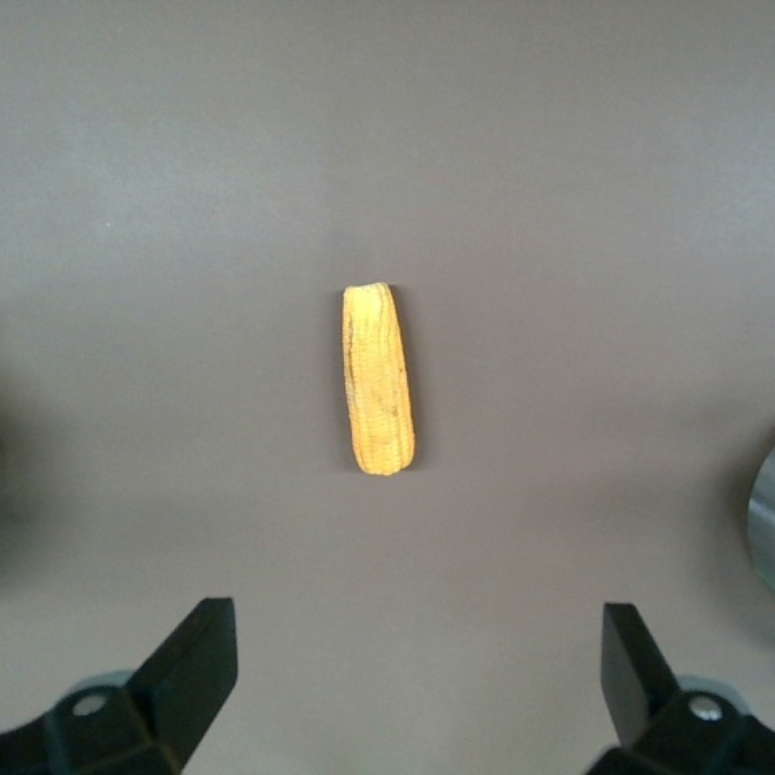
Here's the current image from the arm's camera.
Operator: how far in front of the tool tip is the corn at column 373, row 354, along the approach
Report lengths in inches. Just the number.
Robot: 13.2
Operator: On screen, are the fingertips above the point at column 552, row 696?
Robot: yes
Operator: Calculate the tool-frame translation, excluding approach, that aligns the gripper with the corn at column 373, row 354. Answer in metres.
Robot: 0.058 to the left / 0.049 up
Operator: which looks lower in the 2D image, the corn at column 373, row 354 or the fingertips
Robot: the fingertips
